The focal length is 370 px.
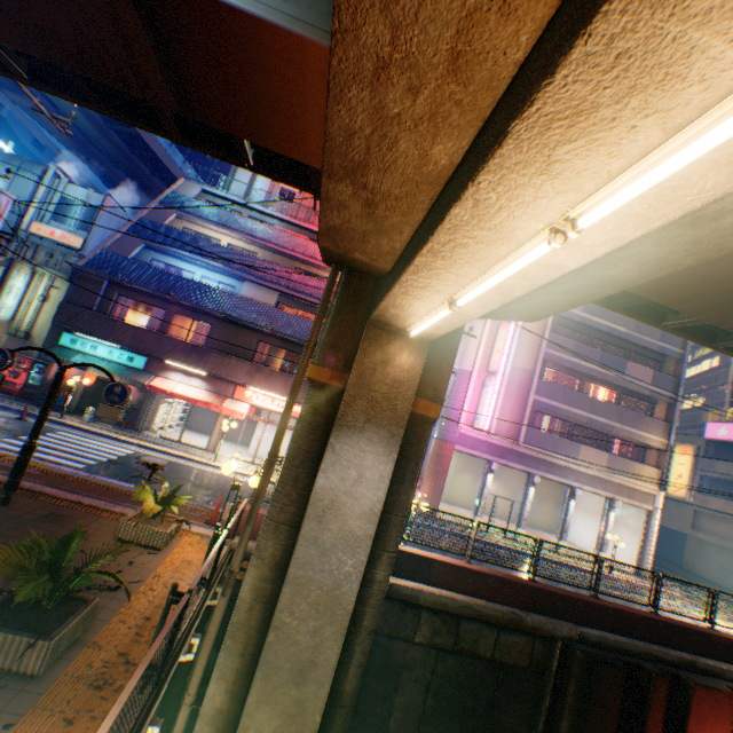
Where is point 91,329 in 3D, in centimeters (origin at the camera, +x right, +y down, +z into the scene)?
(-1403, -190, 1867)

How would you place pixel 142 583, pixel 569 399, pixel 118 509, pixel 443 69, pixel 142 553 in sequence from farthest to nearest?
pixel 569 399 > pixel 118 509 > pixel 142 553 > pixel 142 583 > pixel 443 69

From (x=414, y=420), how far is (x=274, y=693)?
19.8ft

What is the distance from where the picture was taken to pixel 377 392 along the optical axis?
805 cm

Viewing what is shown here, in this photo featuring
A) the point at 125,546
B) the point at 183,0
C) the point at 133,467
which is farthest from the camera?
the point at 133,467

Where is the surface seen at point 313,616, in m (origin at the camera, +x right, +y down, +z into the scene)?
(-1.07, 5.05, 7.39)

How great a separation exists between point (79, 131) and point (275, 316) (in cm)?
3869

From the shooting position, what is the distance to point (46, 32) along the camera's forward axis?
4859 mm

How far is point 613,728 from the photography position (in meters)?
10.1

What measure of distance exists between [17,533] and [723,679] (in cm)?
1958

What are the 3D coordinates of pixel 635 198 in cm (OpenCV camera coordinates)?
(200, -125, 273)

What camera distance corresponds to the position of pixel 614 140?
234cm

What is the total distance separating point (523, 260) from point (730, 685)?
638 inches

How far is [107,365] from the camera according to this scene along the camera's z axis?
1931 centimetres

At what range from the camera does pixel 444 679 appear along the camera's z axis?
1032 centimetres

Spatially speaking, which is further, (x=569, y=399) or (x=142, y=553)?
(x=569, y=399)

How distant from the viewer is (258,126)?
5.38 metres

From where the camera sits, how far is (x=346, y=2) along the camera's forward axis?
2.62 metres

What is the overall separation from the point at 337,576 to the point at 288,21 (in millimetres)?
8763

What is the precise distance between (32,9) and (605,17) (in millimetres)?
6614

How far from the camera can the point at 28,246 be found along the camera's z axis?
68.7 ft

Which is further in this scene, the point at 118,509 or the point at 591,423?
the point at 591,423

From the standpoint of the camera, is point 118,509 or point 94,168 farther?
point 94,168
